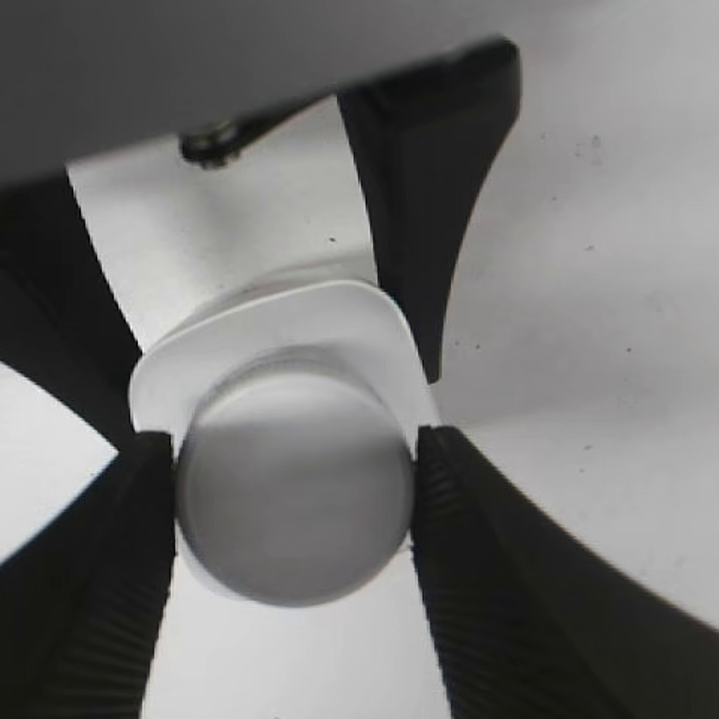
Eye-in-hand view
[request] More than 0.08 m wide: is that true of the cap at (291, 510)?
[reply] no
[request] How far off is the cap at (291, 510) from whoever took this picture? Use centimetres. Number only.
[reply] 11.8
